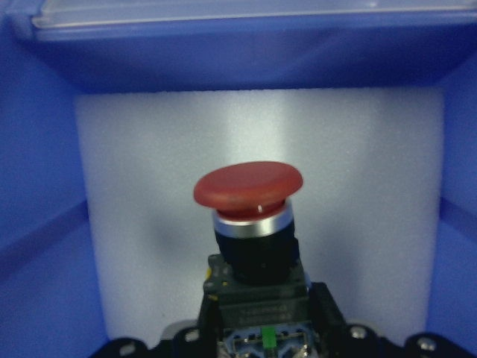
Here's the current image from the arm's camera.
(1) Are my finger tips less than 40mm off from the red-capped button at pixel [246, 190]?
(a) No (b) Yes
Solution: a
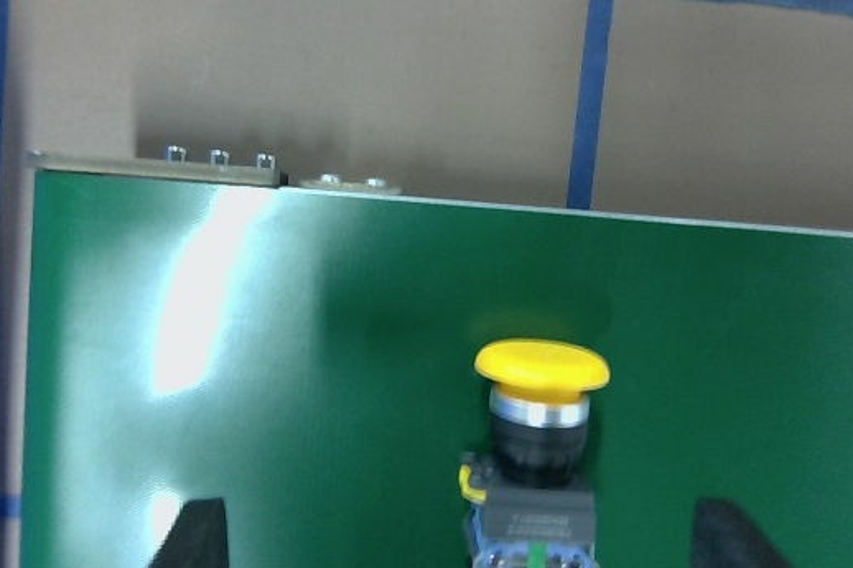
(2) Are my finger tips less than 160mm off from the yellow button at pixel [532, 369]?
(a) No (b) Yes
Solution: b
